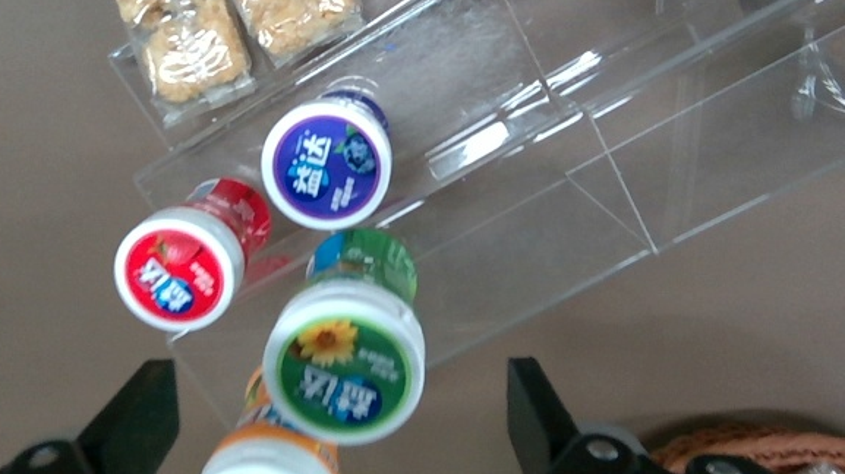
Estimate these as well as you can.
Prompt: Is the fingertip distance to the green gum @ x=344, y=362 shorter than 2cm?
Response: No

